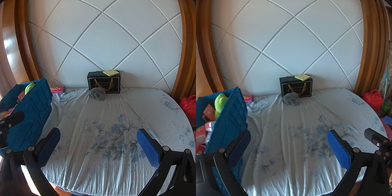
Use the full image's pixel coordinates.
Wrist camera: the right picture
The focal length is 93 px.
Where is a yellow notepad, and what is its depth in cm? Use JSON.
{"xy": [302, 76], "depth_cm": 78.6}
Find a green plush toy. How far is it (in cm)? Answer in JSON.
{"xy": [220, 104], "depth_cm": 41.0}
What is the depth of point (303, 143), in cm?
51.8
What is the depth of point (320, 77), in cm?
89.7
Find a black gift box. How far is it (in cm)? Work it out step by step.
Location: (296, 87)
Endpoints: (280, 86), (312, 87)
Span in pixels = sqrt((312 - 280)^2 + (87 - 86)^2) = 32 px
True span: about 28.5 cm
Depth = focal length * true span / span in pixels = 93 * 28.5 / 32 = 82.8 cm
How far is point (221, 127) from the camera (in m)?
0.29
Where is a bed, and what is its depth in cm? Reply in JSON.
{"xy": [306, 128], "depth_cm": 60.7}
